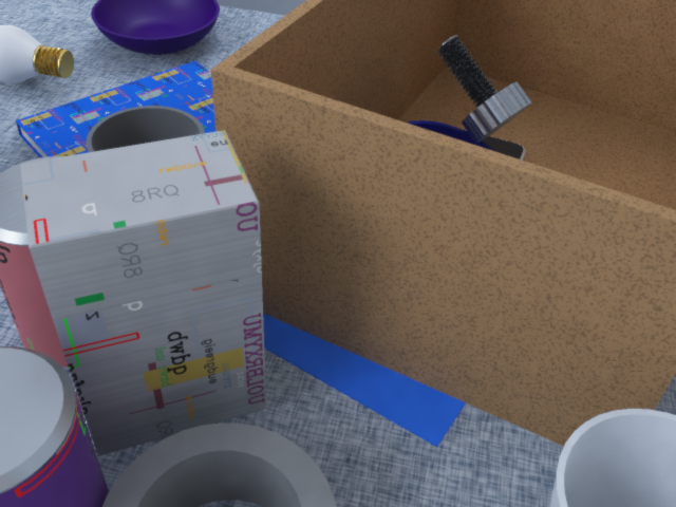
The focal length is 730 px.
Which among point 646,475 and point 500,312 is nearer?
point 646,475

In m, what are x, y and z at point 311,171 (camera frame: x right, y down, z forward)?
(-0.014, -0.043, 0.382)

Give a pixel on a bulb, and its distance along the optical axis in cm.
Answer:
(30,57), 64.5 cm

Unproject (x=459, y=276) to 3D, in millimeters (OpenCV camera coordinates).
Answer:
(63, 12, 376)

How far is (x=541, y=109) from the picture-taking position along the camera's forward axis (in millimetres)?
677

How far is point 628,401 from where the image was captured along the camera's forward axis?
1.222 feet

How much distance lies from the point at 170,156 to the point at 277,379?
0.539 ft

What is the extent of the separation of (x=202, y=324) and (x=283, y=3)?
7.437 ft

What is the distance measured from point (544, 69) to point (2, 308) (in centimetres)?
50.6

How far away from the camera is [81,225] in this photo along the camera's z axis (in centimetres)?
30.3

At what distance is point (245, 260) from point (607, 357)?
18.4 centimetres

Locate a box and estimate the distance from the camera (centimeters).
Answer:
[152,283], 33.0 centimeters

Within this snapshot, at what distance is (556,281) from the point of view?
34.8 centimetres

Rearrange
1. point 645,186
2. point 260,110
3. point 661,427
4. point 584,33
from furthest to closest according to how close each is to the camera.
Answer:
point 584,33
point 645,186
point 260,110
point 661,427

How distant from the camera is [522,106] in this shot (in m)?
0.502

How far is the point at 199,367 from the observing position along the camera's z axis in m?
0.380

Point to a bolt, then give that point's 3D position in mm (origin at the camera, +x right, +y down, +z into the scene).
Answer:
(482, 92), at (102, -114, 516)

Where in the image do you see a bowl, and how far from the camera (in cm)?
(155,23), 76.6 cm

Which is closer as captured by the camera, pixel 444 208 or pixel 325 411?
pixel 444 208

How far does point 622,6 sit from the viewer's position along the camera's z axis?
617 millimetres

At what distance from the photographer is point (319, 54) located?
461 millimetres
